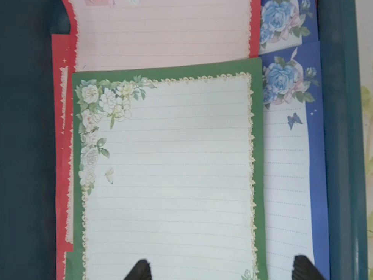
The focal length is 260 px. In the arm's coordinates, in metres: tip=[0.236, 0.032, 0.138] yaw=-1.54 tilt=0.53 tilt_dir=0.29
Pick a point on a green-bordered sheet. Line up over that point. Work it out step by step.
Green-bordered sheet: at (170, 180)
Going straight down, the gripper lands at: (240, 204)
Gap right in the picture ≈ -0.060 m
Gap up in the picture ≈ 0.015 m
Picture right, in the arm's axes = (cos(yaw), sin(yaw)) = (cos(-1.54), sin(-1.54)) = (0.031, -1.000)
Picture up, in the arm's axes = (-sin(yaw), cos(yaw)) = (1.000, 0.031)
Move = gap right · picture right + gap up · picture up = -0.060 · (0.031, -1.000) + 0.015 · (1.000, 0.031) = (0.013, 0.060) m
Target = tip + move = (0.236, 0.032) + (0.013, 0.060) = (0.249, 0.092) m
Length of the move = √(0.013² + 0.060²) = 0.061 m
Lined up already (within 0.02 m)? 0.061 ≥ 0.02, so no
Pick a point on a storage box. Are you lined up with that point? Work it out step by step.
Storage box: at (16, 141)
Going straight down, the gripper lands at: (240, 204)
Gap right in the picture ≈ -0.173 m
Gap up in the picture ≈ 0.044 m
Picture right, in the arm's axes = (cos(yaw), sin(yaw)) = (cos(-1.54), sin(-1.54)) = (0.031, -1.000)
Picture up, in the arm's axes = (-sin(yaw), cos(yaw)) = (1.000, 0.031)
Move = gap right · picture right + gap up · picture up = -0.173 · (0.031, -1.000) + 0.044 · (1.000, 0.031) = (0.039, 0.174) m
Target = tip + move = (0.236, 0.032) + (0.039, 0.174) = (0.275, 0.206) m
Length of the move = √(0.039² + 0.174²) = 0.178 m
Lined up (within 0.02 m)? 0.178 ≥ 0.02, so no
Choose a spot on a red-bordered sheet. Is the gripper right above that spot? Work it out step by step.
Red-bordered sheet: at (165, 18)
Going straight down, the gripper lands at: (240, 204)
Gap right in the picture ≈ -0.063 m
Gap up in the picture ≈ 0.139 m
Picture right, in the arm's axes = (cos(yaw), sin(yaw)) = (cos(-1.54), sin(-1.54)) = (0.031, -1.000)
Picture up, in the arm's axes = (-sin(yaw), cos(yaw)) = (1.000, 0.031)
Move = gap right · picture right + gap up · picture up = -0.063 · (0.031, -1.000) + 0.139 · (1.000, 0.031) = (0.137, 0.067) m
Target = tip + move = (0.236, 0.032) + (0.137, 0.067) = (0.373, 0.099) m
Length of the move = √(0.137² + 0.067²) = 0.153 m
Lined up (within 0.02 m)? 0.153 ≥ 0.02, so no
